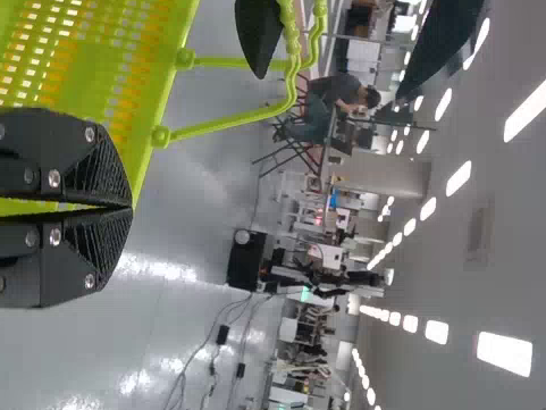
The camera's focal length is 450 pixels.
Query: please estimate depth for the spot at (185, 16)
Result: roughly 44.9 cm
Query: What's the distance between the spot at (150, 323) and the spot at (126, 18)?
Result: roughly 265.7 cm
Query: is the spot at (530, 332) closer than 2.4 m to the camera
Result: no
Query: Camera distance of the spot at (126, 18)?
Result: roughly 45.3 cm
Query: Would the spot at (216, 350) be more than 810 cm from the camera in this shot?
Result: no
